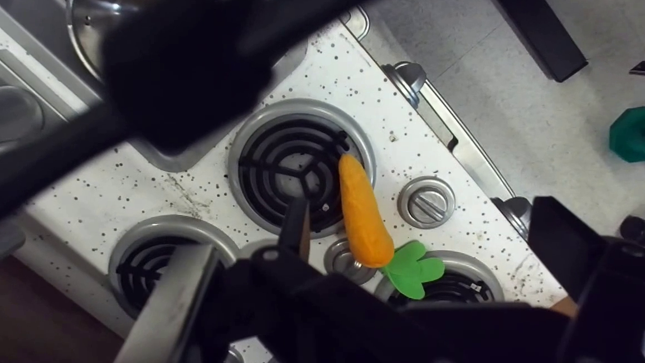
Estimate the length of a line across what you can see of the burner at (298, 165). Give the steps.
Actual size ≈ 13.4 cm
Endpoints: (258, 224), (338, 109)
Apparent size = sqrt((338 - 258)^2 + (224 - 109)^2) = 140 px
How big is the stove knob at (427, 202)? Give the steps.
Actual size ≈ 5.3 cm
Endpoints: (398, 202), (455, 202)
Apparent size = 455 - 398 = 57 px
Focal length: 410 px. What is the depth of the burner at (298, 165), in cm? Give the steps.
Distance = focal length * actual size / apparent size = 410 * 13.4 / 140 = 39.2 cm
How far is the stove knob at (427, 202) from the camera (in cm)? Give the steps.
Distance = focal length * actual size / apparent size = 410 * 5.3 / 57 = 38.1 cm
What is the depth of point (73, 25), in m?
0.341
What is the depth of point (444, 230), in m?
0.400
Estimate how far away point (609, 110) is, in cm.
97.1
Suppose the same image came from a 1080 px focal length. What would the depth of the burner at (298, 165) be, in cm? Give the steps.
Distance = focal length * actual size / apparent size = 1080 * 13.4 / 140 = 103.4 cm
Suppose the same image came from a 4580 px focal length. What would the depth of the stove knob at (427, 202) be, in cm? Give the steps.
Distance = focal length * actual size / apparent size = 4580 * 5.3 / 57 = 425.9 cm
